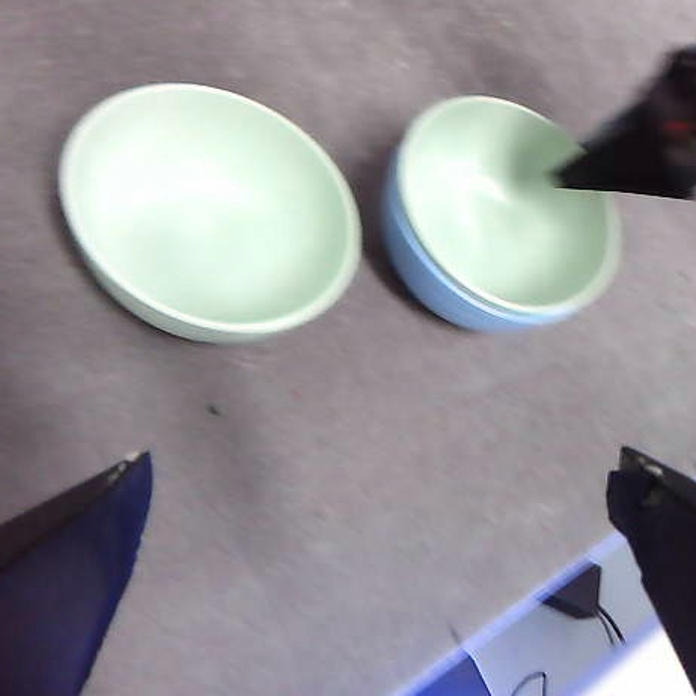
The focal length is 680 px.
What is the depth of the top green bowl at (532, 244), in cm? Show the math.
Real span ≈ 15.1 cm
Edges: (446, 101), (567, 313)
Span in pixels = √((567 - 446)² + (313 - 101)²) = 244 px
Distance from the camera = focal length × real span / span in pixels = 680 × 15.1 / 244 = 42.1 cm
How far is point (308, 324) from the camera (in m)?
0.386
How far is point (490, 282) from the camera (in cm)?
44.5
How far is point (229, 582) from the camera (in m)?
0.112
